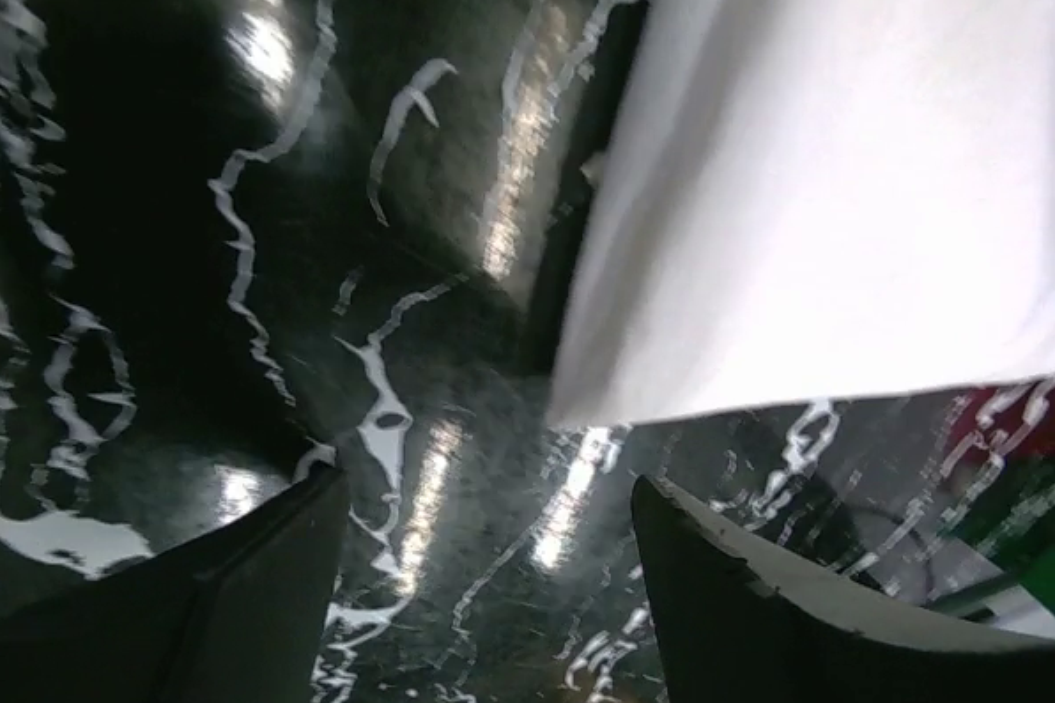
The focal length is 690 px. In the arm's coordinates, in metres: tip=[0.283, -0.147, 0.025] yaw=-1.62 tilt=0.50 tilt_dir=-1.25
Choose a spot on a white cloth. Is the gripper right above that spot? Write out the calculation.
White cloth: pixel (822, 220)
Going straight down, the gripper lands at: (453, 445)
Gap right in the picture ~ 0.070 m
Gap up in the picture ~ 0.052 m
Picture right, in the arm's axes = (cos(yaw), sin(yaw)) = (cos(-1.62), sin(-1.62)) = (-0.049, -0.999)
Picture up, in the arm's axes = (-sin(yaw), cos(yaw)) = (0.999, -0.049)
Move = gap right * picture right + gap up * picture up = 0.070 * (-0.049, -0.999) + 0.052 * (0.999, -0.049) = (0.049, -0.072) m
Goal = tip + move = (0.283, -0.147) + (0.049, -0.072) = (0.332, -0.219) m
Distance to move = sqrt(0.049**2 + (-0.072)**2) = 0.087 m
Lined up (within 0.02 m)? 0.087 >= 0.02, so no
